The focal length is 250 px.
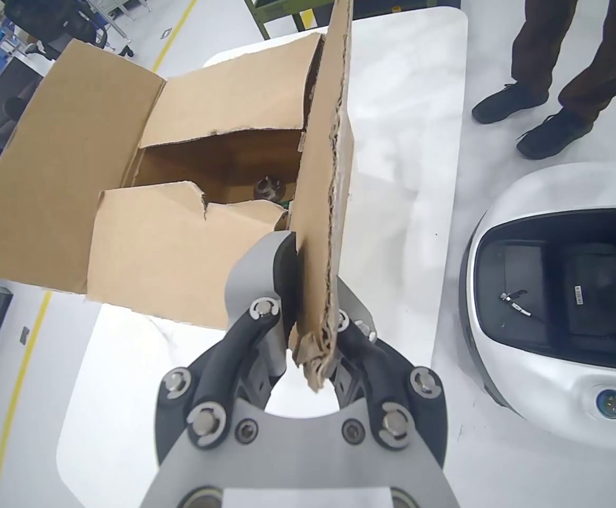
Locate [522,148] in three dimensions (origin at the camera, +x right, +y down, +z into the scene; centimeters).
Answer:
(75.3, -36.9, 84.8)

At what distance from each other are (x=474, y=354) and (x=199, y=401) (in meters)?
0.707

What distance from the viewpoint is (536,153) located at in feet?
2.714

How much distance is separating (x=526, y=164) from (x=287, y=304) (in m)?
1.131

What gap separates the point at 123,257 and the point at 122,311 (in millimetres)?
296

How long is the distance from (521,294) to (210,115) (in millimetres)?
706

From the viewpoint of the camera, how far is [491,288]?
0.583m

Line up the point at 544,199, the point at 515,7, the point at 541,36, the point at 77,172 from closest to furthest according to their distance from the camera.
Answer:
1. the point at 77,172
2. the point at 544,199
3. the point at 541,36
4. the point at 515,7

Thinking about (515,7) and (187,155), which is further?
(515,7)

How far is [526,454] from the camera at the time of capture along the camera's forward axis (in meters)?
0.617

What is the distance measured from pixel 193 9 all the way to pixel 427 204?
3.241m

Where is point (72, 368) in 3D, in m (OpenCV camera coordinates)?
(-1.393, 0.676, 1.362)

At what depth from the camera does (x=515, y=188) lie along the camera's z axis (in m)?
0.559

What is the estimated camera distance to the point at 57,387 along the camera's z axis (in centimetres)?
136.3

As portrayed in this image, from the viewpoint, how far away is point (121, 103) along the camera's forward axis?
11.86 inches

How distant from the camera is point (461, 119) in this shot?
1.142ft

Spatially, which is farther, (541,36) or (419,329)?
(541,36)

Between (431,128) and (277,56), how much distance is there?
235 millimetres

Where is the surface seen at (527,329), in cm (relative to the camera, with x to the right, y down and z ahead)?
(48.7, 16.8, 53.6)

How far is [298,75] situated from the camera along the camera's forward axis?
0.770 feet

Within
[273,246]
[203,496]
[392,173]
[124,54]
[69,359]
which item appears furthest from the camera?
[124,54]

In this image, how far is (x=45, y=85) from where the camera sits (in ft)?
0.849

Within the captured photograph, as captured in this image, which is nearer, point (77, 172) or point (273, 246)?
point (273, 246)
